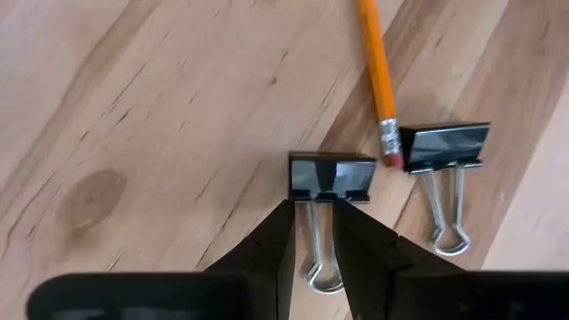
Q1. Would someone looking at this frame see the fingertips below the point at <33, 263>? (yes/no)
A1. No

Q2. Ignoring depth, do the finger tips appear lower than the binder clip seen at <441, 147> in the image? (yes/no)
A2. Yes

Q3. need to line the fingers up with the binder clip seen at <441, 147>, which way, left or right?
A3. Right

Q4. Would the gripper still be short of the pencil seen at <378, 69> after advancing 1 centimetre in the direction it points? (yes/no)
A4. Yes

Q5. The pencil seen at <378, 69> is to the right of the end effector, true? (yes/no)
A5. Yes

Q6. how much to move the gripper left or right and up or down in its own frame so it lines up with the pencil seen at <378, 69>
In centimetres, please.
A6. 2.6 centimetres right; 4.9 centimetres up

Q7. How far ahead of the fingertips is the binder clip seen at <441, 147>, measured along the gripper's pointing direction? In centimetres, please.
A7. 1.3 centimetres

